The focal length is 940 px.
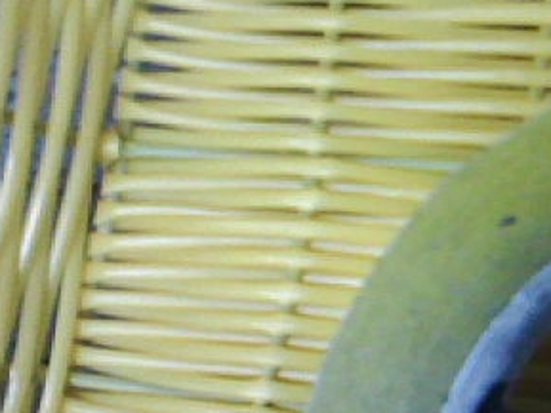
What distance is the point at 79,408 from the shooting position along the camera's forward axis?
0.166m

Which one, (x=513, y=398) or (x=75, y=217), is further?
(x=75, y=217)

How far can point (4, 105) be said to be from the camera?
0.159 m

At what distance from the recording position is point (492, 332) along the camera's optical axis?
0.095m

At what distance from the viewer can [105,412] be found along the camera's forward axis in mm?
164

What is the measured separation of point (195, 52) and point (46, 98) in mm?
27

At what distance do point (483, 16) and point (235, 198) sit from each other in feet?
0.173

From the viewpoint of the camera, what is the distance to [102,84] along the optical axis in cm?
17.2

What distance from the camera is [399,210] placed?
0.514ft

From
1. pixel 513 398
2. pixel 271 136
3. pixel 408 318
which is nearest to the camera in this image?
pixel 408 318

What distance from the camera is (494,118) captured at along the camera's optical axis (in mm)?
154

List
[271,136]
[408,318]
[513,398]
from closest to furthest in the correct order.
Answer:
[408,318] < [513,398] < [271,136]

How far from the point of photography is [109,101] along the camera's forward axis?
0.173 metres

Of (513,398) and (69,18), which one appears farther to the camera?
(69,18)

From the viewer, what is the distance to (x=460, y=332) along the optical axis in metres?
0.095

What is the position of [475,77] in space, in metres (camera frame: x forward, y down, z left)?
(0.156, -0.022, -0.033)

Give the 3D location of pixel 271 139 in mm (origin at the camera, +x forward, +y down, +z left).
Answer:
(165, -12, 1)

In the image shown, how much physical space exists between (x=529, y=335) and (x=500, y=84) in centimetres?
6.8

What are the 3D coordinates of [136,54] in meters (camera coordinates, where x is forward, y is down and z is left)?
(0.174, -0.027, 0.025)

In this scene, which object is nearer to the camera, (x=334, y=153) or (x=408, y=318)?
(x=408, y=318)

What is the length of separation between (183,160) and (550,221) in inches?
3.45

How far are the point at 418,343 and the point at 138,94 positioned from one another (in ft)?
0.308
